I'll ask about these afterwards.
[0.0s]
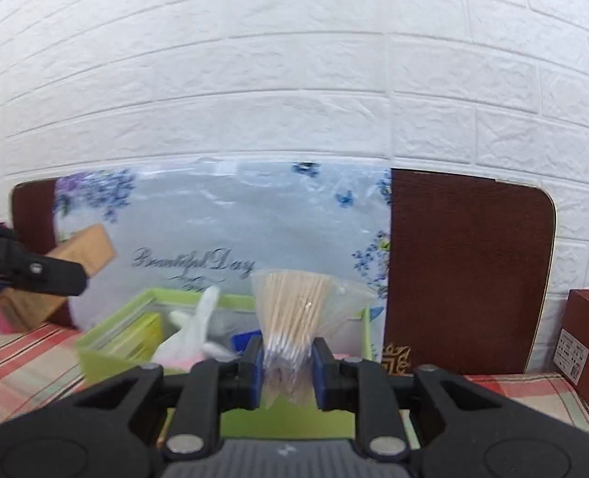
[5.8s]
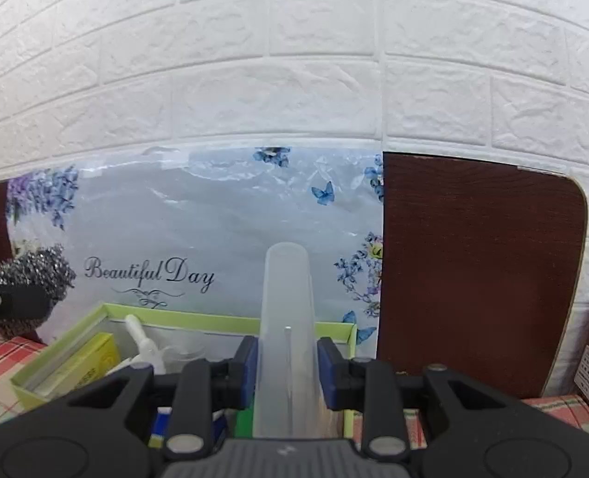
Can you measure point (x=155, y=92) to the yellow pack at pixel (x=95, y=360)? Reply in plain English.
About 28.0 cm.

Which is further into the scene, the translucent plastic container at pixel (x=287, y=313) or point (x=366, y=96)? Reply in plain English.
Point (x=366, y=96) is the farther one.

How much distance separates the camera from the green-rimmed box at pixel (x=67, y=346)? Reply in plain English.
27.3 cm from the camera.

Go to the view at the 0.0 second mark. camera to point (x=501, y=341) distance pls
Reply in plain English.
Around 35.8 cm.

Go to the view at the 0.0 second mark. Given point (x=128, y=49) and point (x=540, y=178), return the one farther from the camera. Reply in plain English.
Point (x=128, y=49) is further away.

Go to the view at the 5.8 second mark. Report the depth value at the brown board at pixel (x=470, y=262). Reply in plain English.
I'd say 27.3 cm.

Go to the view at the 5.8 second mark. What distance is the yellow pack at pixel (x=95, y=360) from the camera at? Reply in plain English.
Close to 29.3 cm.

